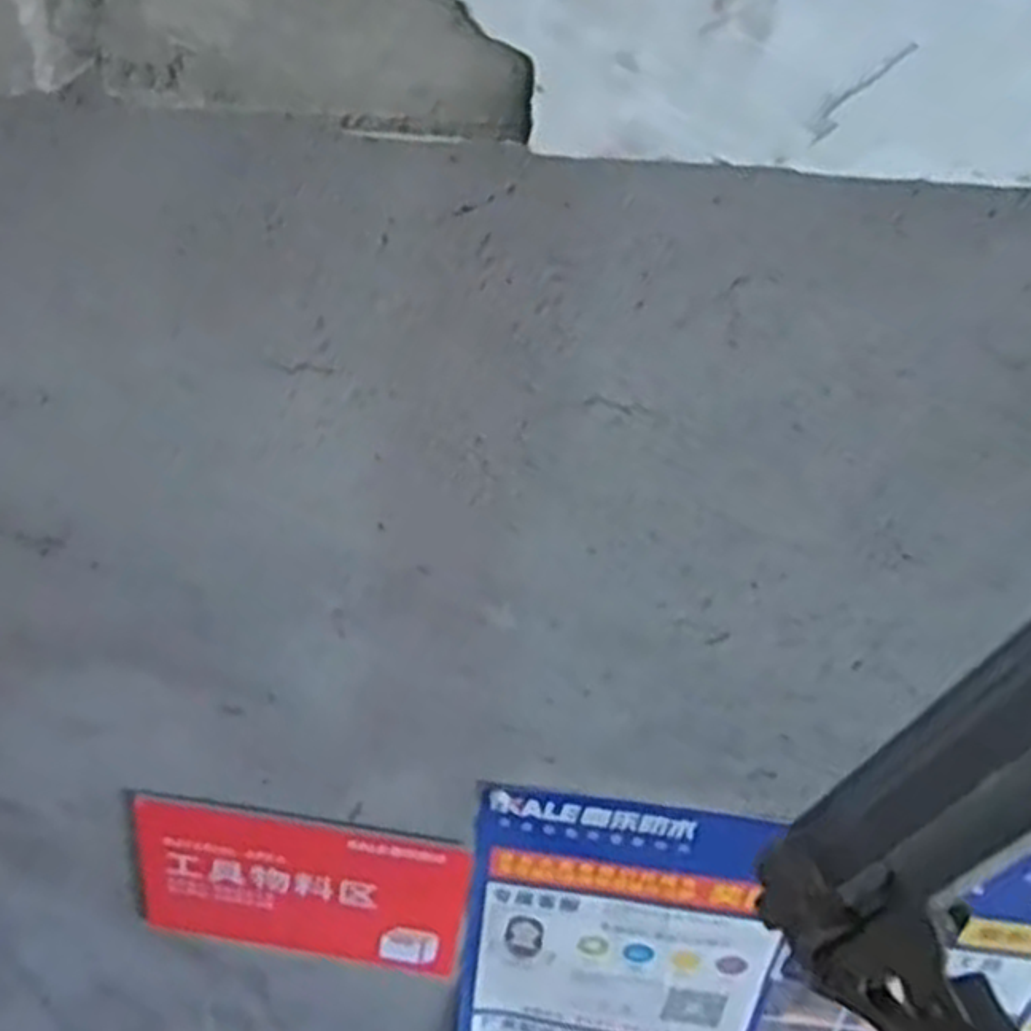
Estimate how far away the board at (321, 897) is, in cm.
106.7
